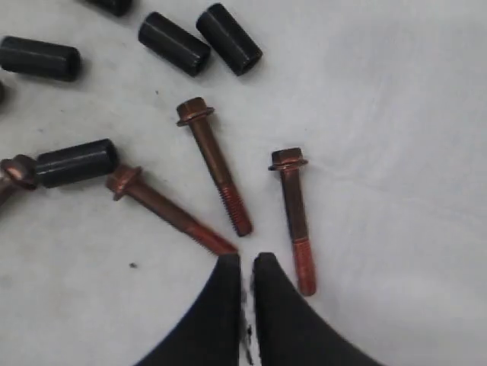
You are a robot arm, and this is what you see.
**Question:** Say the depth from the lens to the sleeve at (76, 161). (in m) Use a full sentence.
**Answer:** The range from the camera to the sleeve at (76, 161) is 0.179 m.

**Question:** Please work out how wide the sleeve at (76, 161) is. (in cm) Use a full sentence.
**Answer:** The sleeve at (76, 161) measures 1.7 cm across.

